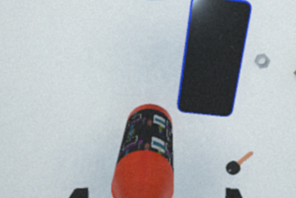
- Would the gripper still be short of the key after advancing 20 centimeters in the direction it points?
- Yes
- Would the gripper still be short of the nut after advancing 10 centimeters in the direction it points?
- Yes
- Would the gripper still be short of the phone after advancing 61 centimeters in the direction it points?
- No
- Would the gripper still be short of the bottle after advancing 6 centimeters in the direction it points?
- Yes
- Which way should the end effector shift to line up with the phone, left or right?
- Right
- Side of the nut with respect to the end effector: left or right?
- Right
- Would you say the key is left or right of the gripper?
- Right
